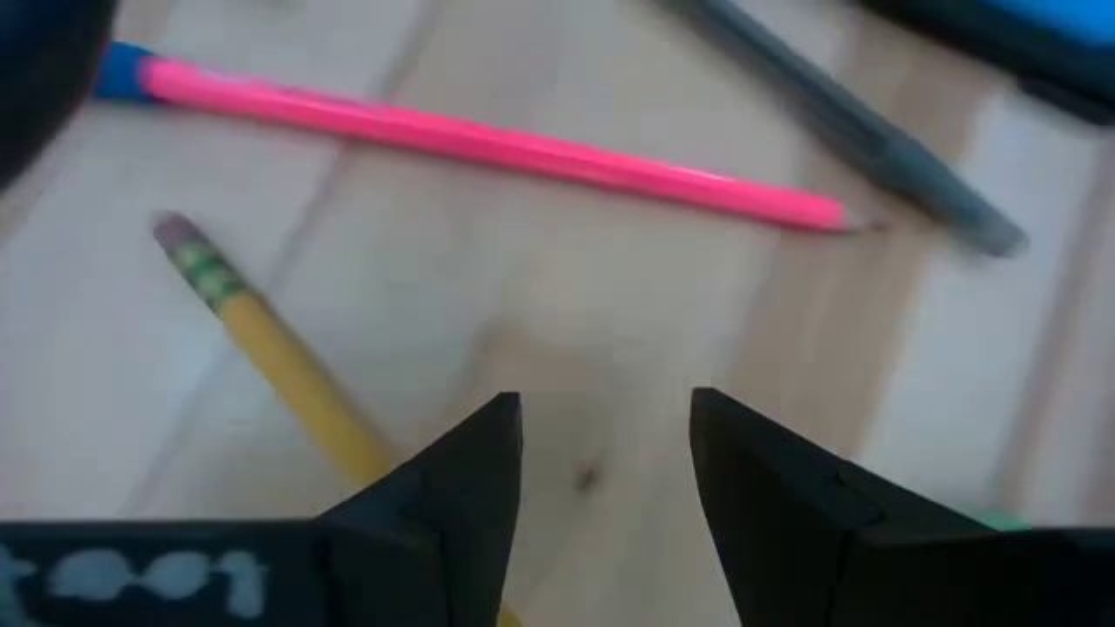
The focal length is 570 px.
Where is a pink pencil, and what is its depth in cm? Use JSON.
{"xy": [488, 134], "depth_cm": 11.9}
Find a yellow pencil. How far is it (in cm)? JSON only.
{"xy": [270, 349], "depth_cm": 10.9}
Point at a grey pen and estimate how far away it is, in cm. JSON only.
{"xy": [837, 107], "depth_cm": 13.5}
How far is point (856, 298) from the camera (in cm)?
13.2
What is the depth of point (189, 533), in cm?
3.5
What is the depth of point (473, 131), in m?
0.119
